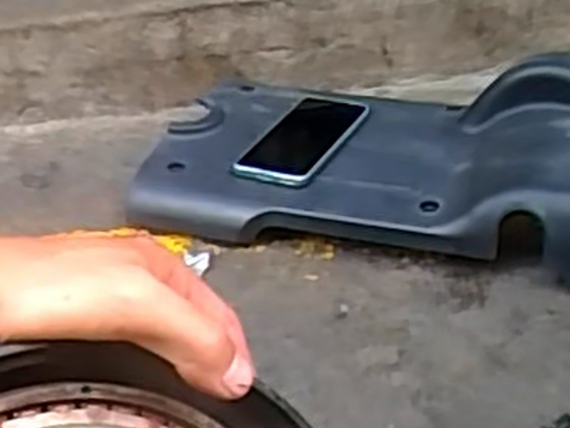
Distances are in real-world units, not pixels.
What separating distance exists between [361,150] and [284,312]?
18.5 cm

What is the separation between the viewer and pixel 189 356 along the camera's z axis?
1.201 ft

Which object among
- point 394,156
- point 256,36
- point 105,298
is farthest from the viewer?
point 256,36

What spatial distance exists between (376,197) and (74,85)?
411 mm

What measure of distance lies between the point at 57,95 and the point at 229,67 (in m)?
0.196

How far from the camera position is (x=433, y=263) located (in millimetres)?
818

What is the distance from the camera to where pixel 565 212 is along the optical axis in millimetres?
741

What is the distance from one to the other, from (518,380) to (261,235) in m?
0.265

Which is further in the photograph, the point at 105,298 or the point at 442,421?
the point at 442,421

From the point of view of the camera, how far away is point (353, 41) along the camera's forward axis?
105.8cm

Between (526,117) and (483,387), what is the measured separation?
268mm

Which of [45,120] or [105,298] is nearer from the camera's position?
[105,298]

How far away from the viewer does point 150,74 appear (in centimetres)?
105.9

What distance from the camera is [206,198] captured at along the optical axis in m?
0.874

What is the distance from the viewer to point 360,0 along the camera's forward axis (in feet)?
3.391

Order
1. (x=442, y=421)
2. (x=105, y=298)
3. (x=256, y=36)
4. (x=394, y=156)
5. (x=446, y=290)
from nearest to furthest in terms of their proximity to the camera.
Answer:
(x=105, y=298) → (x=442, y=421) → (x=446, y=290) → (x=394, y=156) → (x=256, y=36)

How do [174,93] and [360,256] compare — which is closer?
[360,256]

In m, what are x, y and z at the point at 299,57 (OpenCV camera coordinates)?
(0.017, -0.176, 1.063)

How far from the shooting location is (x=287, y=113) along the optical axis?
3.107ft

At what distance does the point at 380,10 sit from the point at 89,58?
32.4 centimetres

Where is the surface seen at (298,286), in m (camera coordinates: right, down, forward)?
(0.011, 0.062, 0.818)

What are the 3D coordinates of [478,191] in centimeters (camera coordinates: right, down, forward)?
(16.0, -1.9, 78.8)

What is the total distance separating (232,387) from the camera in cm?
37.8
